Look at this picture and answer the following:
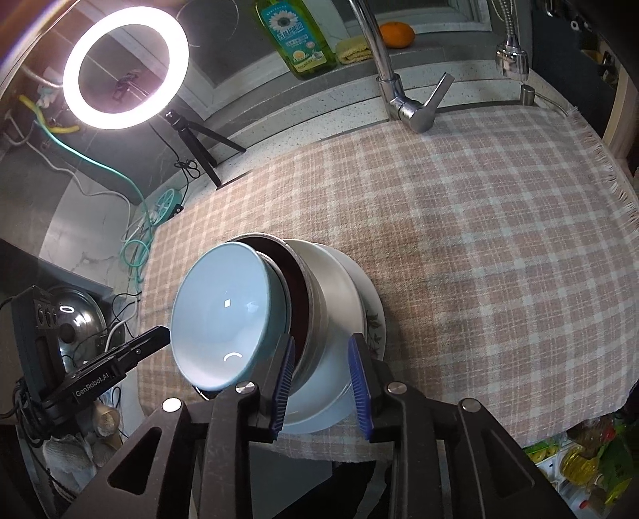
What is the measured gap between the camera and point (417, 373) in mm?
206

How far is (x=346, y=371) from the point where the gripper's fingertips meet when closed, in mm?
64

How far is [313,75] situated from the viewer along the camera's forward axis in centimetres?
35.9

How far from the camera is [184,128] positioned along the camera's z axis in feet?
1.215

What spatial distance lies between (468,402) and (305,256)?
18.9 centimetres

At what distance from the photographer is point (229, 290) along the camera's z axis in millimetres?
172

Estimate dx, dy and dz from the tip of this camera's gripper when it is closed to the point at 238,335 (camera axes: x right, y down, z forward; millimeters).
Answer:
(-55, 2, 23)

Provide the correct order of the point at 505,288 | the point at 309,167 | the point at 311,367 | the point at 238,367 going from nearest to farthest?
the point at 238,367 → the point at 311,367 → the point at 505,288 → the point at 309,167

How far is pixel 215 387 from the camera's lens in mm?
137

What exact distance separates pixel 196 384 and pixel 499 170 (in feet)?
1.231

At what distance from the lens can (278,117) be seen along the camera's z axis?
0.439 m

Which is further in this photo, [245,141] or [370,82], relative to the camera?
[245,141]

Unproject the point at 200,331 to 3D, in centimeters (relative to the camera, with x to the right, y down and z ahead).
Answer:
(-9.3, 4.2, 17.1)

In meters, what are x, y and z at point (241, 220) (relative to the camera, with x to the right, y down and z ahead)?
(-0.126, -0.089, 0.368)

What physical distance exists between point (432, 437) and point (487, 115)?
0.410m

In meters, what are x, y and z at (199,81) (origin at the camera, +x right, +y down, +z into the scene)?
(-0.303, -0.489, 0.411)

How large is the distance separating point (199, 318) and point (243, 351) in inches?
2.38

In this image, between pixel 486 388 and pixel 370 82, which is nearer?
pixel 486 388

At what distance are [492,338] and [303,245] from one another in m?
0.203

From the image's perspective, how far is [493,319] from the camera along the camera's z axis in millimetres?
190

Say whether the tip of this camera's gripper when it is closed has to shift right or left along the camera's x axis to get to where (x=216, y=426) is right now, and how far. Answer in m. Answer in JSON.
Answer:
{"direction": "left", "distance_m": 0.031}

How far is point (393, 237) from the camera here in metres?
0.255

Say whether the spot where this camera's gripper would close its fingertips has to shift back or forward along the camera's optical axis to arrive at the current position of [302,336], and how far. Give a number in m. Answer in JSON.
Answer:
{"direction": "forward", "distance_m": 0.019}

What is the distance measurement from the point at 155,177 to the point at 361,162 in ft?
1.952

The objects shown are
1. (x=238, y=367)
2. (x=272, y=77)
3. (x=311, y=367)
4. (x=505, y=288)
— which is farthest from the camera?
(x=272, y=77)

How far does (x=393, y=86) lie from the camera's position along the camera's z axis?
256 millimetres

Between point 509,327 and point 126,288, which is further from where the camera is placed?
point 126,288
